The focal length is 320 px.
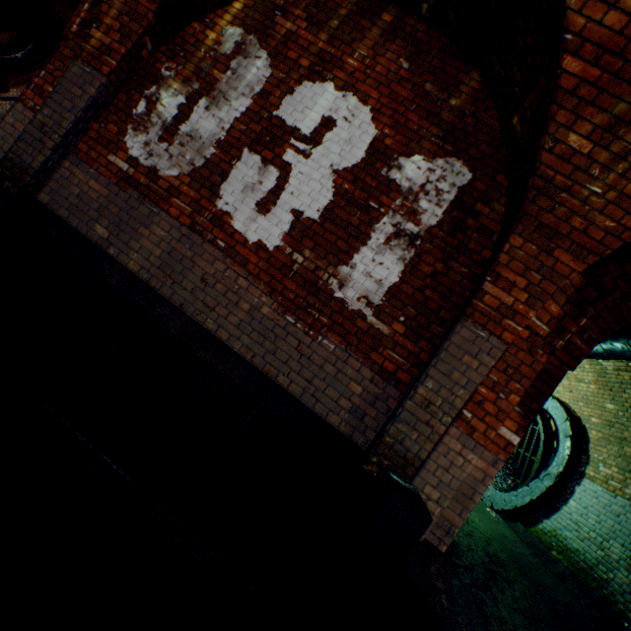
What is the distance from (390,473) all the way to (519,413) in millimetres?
1372

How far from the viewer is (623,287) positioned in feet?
9.45

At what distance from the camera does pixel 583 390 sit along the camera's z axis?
7.46 m

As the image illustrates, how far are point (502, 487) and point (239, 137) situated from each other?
33.2 ft

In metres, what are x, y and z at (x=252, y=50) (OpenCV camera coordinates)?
(-0.71, -3.01, 3.59)

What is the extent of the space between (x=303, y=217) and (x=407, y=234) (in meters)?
1.10

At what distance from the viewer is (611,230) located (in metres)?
2.63

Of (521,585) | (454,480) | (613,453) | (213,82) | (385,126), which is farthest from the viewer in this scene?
(613,453)

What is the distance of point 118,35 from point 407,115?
329 centimetres

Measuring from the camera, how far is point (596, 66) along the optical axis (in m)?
2.32

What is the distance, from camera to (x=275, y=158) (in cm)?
343

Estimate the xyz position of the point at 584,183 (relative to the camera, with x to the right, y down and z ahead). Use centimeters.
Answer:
(223, -109, 261)

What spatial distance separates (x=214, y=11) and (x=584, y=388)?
32.5 feet

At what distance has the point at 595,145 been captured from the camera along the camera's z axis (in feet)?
8.22

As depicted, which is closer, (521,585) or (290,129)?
(290,129)

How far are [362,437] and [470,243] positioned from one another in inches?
86.6

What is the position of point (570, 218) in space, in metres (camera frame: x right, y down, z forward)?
(2.18, -0.83, 2.70)

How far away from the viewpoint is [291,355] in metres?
3.19

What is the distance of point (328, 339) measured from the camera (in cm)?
318

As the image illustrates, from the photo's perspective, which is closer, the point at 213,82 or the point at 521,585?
the point at 213,82

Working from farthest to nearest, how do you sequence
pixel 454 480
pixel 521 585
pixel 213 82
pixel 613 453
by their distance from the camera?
pixel 613 453
pixel 521 585
pixel 213 82
pixel 454 480

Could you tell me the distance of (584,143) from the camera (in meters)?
2.53

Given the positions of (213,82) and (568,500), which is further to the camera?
(568,500)
